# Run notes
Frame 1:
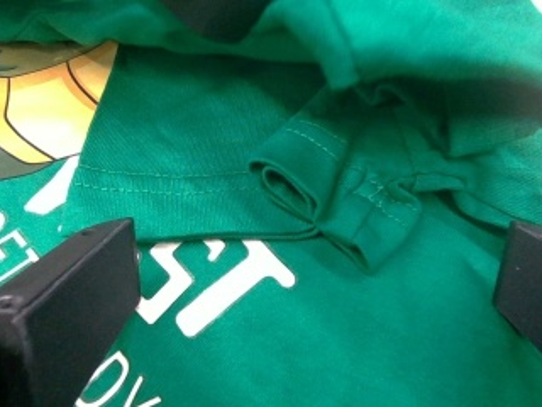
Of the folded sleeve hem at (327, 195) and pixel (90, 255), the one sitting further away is the folded sleeve hem at (327, 195).
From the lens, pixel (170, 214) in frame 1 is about 0.10 metres away.
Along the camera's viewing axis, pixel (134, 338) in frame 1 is 0.09 metres out.
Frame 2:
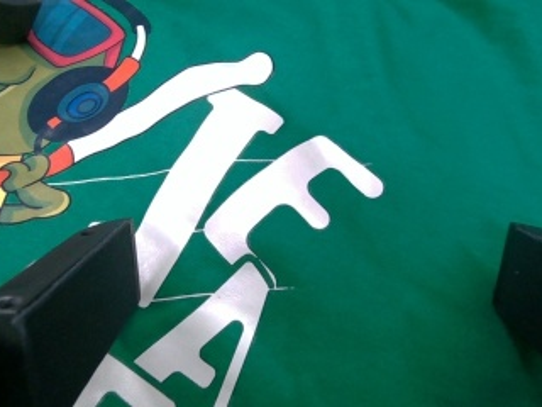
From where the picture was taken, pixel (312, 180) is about 0.09 metres away.
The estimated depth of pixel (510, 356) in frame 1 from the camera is 0.09 metres.
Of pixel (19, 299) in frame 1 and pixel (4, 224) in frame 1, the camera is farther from pixel (4, 224) in frame 1.
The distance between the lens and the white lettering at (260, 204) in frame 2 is 0.09 metres.
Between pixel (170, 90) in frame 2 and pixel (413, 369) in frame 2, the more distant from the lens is pixel (170, 90) in frame 2.
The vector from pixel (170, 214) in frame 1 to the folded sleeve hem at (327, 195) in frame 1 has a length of 0.04 metres.
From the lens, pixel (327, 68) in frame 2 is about 0.10 metres away.
